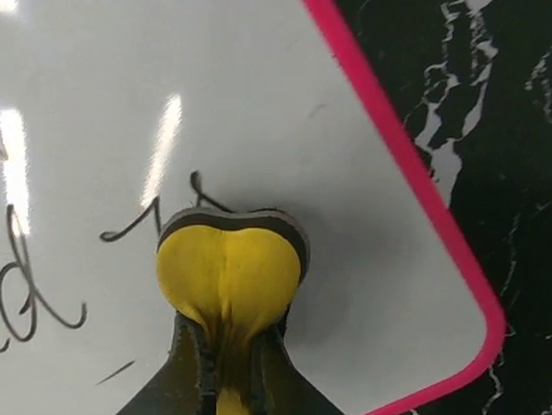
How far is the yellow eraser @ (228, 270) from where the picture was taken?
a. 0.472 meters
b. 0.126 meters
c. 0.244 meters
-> b. 0.126 meters
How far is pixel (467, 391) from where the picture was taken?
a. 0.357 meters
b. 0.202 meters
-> b. 0.202 meters
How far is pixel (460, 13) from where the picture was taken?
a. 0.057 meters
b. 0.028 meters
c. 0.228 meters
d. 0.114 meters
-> c. 0.228 meters
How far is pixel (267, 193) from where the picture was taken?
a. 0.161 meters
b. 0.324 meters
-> a. 0.161 meters
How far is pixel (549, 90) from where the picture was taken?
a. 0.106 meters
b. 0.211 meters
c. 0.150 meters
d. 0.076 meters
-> b. 0.211 meters
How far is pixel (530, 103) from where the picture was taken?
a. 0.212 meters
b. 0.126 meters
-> a. 0.212 meters
